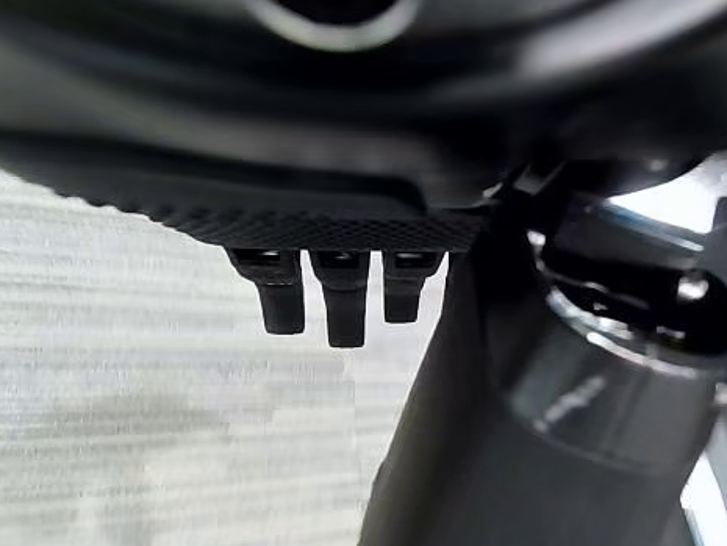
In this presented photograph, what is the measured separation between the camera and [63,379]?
0.563 meters

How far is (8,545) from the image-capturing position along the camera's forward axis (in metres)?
0.499

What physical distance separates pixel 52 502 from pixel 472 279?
0.607 metres

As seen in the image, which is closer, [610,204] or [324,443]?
[610,204]

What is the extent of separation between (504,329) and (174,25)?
5.8cm

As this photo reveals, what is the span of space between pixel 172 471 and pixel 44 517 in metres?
0.123

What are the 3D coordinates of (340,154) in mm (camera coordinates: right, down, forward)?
(-3, -15, 63)

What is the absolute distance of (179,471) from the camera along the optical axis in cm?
55.4

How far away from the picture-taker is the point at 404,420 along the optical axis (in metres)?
0.096

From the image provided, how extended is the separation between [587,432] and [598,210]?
0.111 ft

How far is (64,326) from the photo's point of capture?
0.582 meters

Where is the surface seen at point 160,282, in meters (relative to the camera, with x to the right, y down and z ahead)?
(-0.250, 0.013, 0.622)

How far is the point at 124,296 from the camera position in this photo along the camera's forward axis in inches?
23.92

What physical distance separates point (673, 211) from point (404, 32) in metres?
0.046

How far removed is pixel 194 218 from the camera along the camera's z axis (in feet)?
0.271

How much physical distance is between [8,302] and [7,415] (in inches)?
4.92

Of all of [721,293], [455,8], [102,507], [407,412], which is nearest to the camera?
[455,8]

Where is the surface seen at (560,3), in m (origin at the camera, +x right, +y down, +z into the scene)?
(0.020, -0.027, 0.049)

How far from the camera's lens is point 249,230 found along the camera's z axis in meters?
0.088

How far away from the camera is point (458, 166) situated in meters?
0.062

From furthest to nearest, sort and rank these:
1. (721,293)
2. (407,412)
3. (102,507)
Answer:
(102,507) → (407,412) → (721,293)

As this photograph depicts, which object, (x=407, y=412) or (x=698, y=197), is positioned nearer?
(x=698, y=197)
